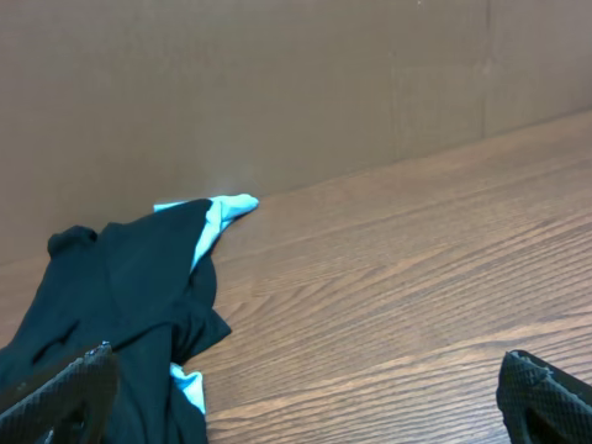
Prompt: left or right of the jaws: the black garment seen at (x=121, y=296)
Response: left

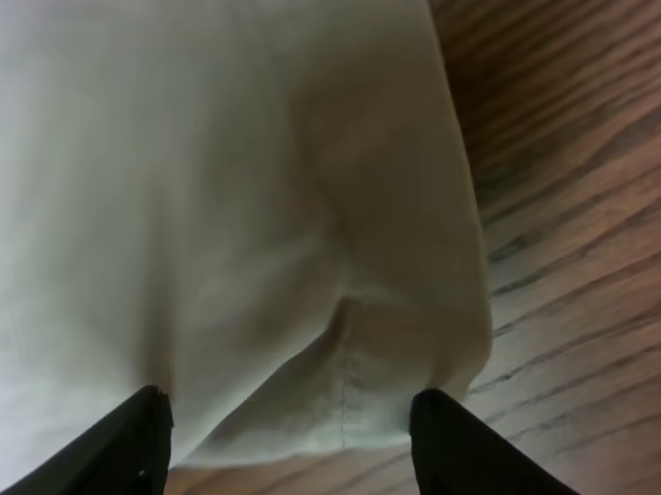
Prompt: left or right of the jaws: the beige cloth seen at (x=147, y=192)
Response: left

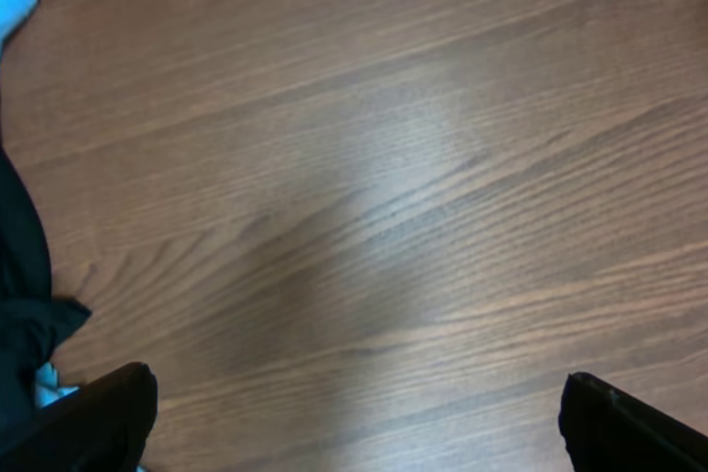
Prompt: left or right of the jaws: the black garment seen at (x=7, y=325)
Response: left

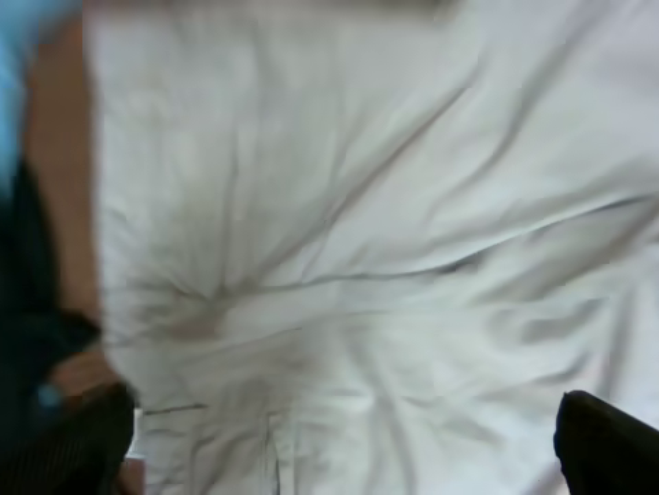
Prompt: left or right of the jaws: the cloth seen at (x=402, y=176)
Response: right

